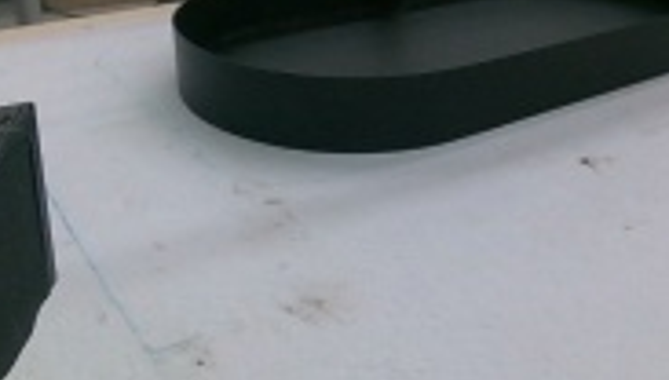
(1) Measure the straight-line distance from point (85, 250) to point (626, 210). Answer in cm. Digits only.
Solution: 17.1
(2) Point (418, 126) vs point (444, 20): is the first one nearer the camera? Yes or no?
Solution: yes
(3) Report the depth value at point (626, 210). Answer in cm. Digits only.
Solution: 26.0
(4) What's the depth of point (663, 268) in this frame, in cm? Digits only.
Solution: 23.2
(5) how far between point (1, 5) and point (444, 20)
Answer in cm. Digits only.
Solution: 249.0
(6) Straight-line distance, point (111, 56) to point (418, 126), in cm? Digits only.
Solution: 16.7
